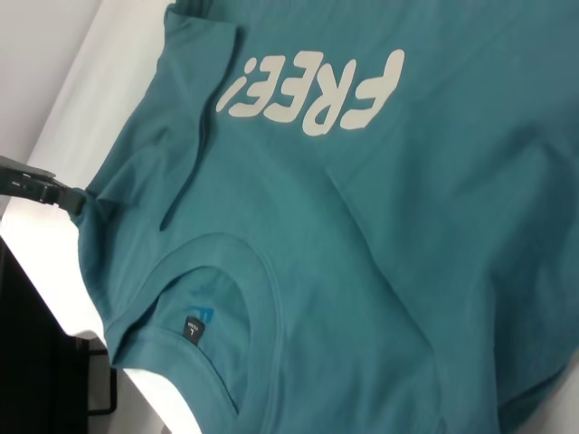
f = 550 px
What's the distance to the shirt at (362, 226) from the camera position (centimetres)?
Maybe 28.3 centimetres.
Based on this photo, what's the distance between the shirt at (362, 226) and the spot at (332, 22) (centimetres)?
It's about 16.1 centimetres.
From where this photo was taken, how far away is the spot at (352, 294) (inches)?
The depth is 10.8 inches.
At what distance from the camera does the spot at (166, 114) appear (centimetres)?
Roughly 49.1 centimetres from the viewpoint.
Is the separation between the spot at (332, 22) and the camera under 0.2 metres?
no
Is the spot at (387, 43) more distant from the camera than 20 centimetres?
yes
